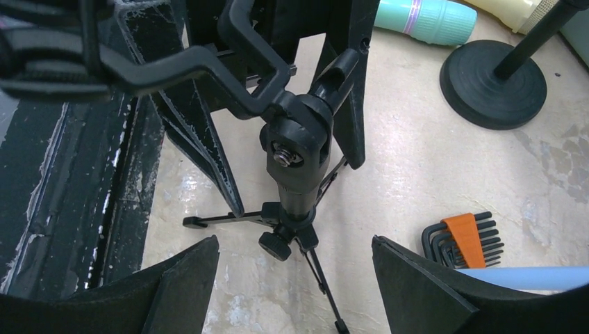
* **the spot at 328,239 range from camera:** 27.0 cm
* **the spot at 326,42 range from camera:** 19.5 cm
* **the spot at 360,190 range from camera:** 28.7 cm
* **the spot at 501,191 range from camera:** 29.0 cm
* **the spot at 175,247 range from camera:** 26.5 cm
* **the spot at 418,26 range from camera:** 33.0 cm
